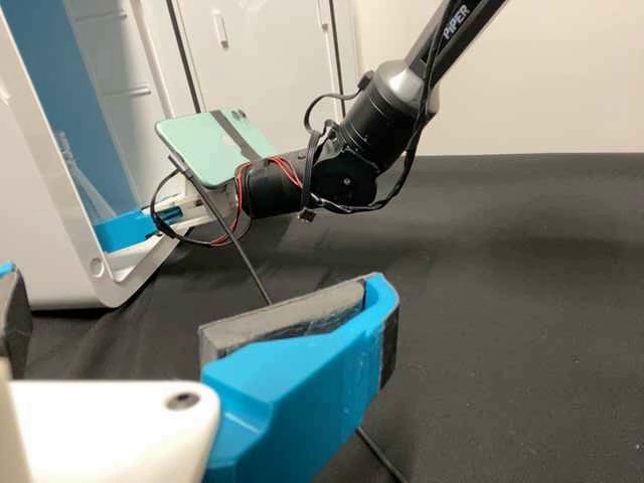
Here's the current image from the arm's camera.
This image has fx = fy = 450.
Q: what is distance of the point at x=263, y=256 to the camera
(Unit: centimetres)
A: 49.0 centimetres
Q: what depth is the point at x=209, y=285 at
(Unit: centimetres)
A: 45.3 centimetres
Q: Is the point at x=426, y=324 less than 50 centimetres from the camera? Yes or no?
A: Yes
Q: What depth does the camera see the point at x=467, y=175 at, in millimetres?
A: 616 millimetres
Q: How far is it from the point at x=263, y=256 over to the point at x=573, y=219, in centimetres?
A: 32.6 centimetres
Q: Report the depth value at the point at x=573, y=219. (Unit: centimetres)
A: 47.0 centimetres
